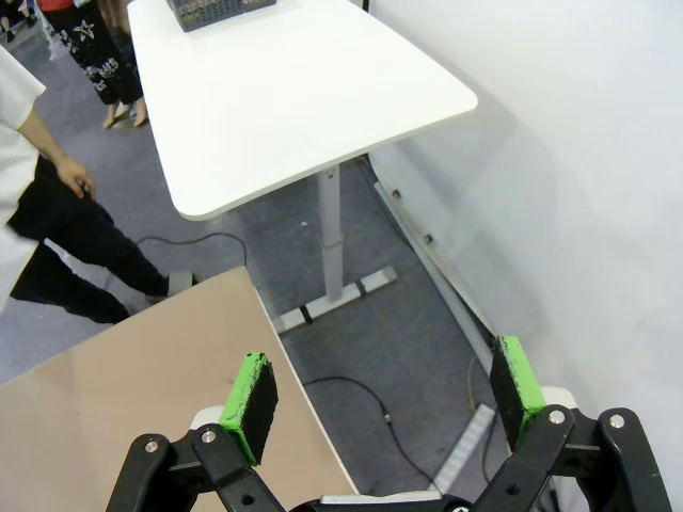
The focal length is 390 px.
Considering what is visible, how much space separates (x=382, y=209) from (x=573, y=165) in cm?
112.8

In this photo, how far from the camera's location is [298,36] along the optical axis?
0.779m

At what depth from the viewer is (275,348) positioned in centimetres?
42.8

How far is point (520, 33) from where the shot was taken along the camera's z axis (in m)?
0.625

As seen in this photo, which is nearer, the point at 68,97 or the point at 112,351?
the point at 112,351

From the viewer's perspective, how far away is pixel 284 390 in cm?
41.1

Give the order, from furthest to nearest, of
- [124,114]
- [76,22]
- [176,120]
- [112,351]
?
[124,114]
[76,22]
[176,120]
[112,351]

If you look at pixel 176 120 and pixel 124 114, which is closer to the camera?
pixel 176 120

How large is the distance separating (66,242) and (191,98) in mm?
555

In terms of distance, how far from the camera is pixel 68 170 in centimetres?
79.4

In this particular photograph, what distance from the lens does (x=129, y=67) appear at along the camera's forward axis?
155.9cm

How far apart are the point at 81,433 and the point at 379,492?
1.063 m

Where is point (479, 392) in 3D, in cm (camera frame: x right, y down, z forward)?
(49.7, 48.0, 134.5)

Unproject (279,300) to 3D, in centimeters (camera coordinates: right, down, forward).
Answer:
(-26.3, 14.1, 148.0)

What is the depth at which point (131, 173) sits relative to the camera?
1.826m

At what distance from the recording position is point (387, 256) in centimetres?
161.6

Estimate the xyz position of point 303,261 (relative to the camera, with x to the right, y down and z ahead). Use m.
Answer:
(-0.178, -0.008, 1.579)

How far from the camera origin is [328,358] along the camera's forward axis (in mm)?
1380

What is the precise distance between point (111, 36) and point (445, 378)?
6.918 ft

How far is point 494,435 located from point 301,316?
85.6 centimetres

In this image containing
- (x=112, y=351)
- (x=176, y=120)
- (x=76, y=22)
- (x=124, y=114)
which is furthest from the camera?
(x=124, y=114)

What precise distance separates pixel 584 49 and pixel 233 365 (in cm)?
72.7

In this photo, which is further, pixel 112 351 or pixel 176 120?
pixel 176 120
